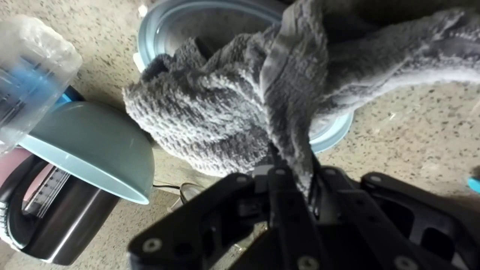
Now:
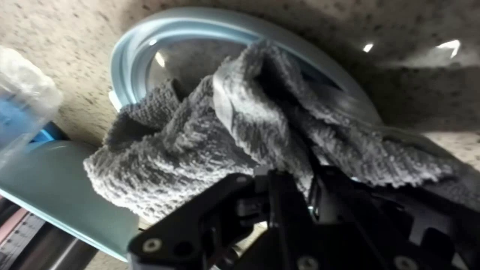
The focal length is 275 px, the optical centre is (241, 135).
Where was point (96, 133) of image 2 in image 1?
[112, 92]
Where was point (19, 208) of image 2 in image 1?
[46, 164]
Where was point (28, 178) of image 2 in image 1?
[61, 132]
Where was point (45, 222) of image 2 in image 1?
[69, 176]
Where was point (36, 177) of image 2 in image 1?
[67, 131]
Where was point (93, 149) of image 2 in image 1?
[108, 106]
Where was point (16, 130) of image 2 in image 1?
[47, 90]
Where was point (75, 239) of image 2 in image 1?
[98, 190]
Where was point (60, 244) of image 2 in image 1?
[85, 195]
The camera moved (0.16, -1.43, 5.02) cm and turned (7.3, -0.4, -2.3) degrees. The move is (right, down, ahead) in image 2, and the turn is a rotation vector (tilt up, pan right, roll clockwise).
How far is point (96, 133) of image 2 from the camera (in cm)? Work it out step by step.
Same point in image 1: (112, 92)
Lens distortion: small
With the camera's turn undone = (112, 92) rotated by (-7.3, 0.4, 2.3) degrees = (117, 122)
Parallax in x = 117 − 96 = 21 px
Pixels from centre = 117 − 241 = -124 px
Depth = (focal length × move right − pixels from centre × move ahead) / parallax = (275 × 0.16 − (-124) × 5.02) / 21 = (44 − (-622.48)) / 21 = 666.48 / 21 = 31.7 cm
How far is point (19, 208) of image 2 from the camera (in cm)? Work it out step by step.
Same point in image 1: (46, 164)
Lens distortion: small
With the camera's turn undone = (46, 164) rotated by (-7.3, 0.4, 2.3) degrees = (43, 192)
Parallax in x = 43 − 19 = 24 px
Pixels from centre = 43 − 241 = -198 px
Depth = (focal length × move right − pixels from centre × move ahead) / parallax = (275 × 0.16 − (-198) × 5.02) / 24 = (44 − (-993.96)) / 24 = 1037.96 / 24 = 43.2 cm
